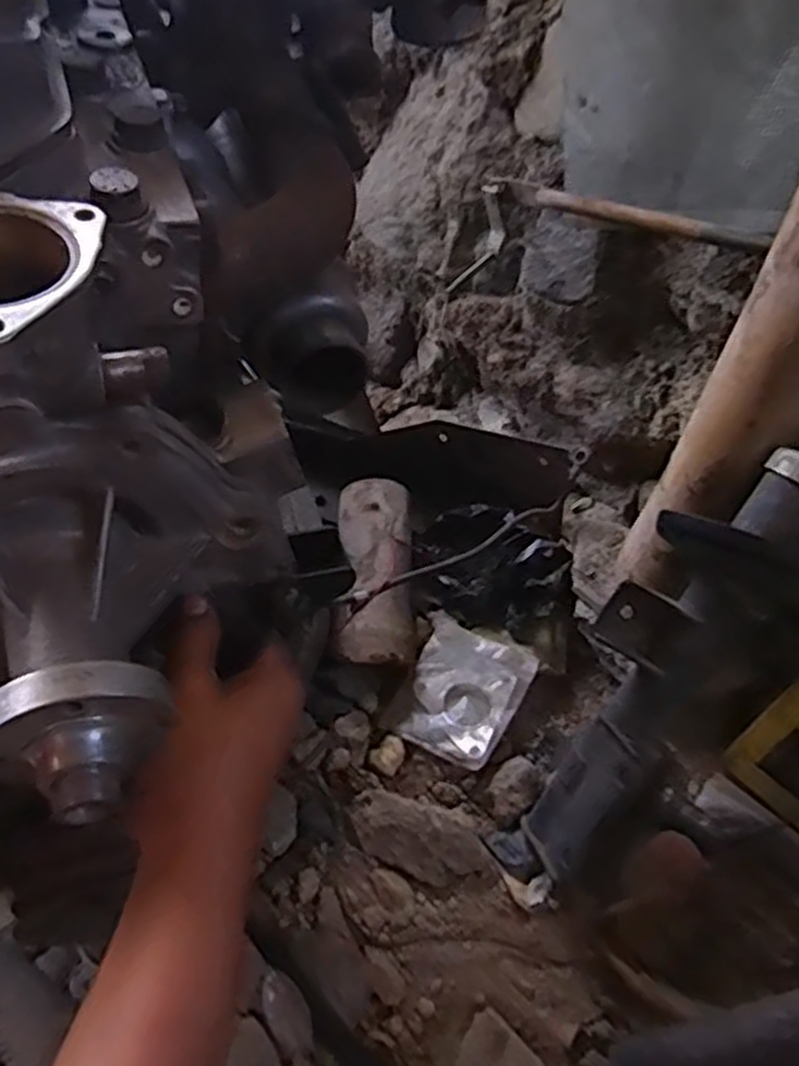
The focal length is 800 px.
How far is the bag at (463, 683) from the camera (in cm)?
80.2
